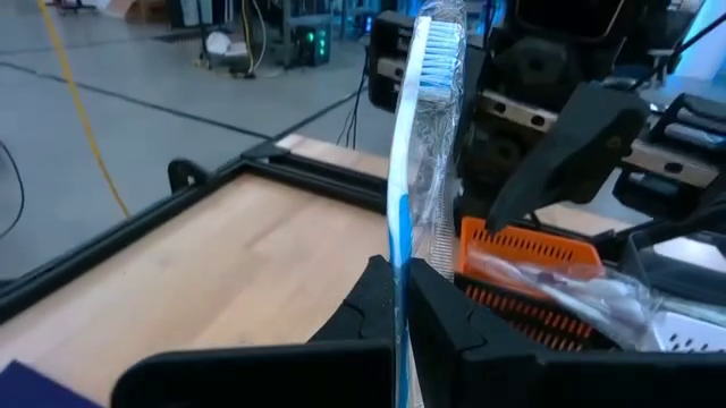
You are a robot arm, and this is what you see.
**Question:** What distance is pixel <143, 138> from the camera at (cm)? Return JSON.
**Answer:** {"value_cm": 254.0}

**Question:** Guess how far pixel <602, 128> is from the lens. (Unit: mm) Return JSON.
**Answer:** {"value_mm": 146}

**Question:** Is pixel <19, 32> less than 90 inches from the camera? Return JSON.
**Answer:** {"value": false}

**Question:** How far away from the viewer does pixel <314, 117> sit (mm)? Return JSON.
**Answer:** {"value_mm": 2982}

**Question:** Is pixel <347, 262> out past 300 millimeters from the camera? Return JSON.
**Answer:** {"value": true}

